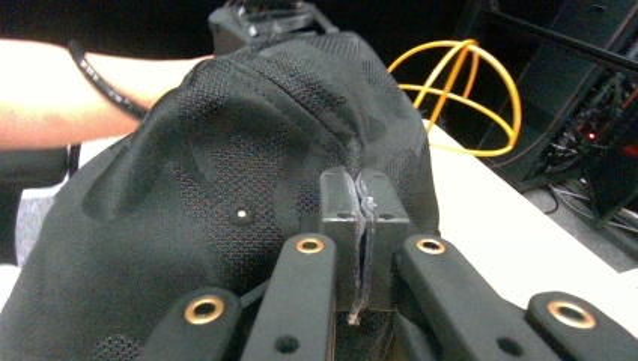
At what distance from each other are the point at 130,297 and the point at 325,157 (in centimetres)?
7.4

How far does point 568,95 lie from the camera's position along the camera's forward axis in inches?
51.15

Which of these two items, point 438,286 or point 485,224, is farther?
point 485,224

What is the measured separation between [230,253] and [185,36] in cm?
120.4

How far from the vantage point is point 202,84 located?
0.12m

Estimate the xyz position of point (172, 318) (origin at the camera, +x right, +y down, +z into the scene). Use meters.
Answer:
(-0.025, 0.023, 0.055)

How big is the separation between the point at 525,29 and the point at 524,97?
396 millimetres

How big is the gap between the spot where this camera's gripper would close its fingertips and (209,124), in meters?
0.05

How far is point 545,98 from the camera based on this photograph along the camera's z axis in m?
1.40

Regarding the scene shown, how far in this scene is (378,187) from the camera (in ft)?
0.31

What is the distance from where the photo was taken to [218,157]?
102 millimetres

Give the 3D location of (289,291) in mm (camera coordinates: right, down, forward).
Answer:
(-5, 20, 59)

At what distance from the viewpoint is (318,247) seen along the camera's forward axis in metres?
0.07

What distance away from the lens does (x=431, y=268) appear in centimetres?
6.5

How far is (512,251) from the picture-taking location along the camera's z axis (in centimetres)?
47.7

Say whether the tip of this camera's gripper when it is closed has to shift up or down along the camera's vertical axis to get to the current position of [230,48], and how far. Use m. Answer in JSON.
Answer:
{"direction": "up", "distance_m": 0.082}

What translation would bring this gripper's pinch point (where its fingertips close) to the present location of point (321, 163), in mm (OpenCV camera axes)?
(-8, -12, 2)

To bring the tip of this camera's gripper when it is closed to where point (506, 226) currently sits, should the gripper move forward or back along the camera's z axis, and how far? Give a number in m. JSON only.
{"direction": "forward", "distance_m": 0.410}

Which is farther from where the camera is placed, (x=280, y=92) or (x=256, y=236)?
(x=280, y=92)

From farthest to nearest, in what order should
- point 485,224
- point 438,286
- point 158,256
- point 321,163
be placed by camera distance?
point 485,224 > point 321,163 > point 158,256 > point 438,286

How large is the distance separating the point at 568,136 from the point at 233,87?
2057 mm

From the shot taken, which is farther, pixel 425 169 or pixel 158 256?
pixel 425 169

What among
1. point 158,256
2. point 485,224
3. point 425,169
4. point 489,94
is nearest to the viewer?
point 158,256

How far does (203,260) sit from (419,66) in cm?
164.7

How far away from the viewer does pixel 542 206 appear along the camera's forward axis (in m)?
1.69

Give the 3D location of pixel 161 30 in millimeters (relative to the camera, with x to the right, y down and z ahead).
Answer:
(-514, -491, 1067)

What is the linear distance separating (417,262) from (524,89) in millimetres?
1737
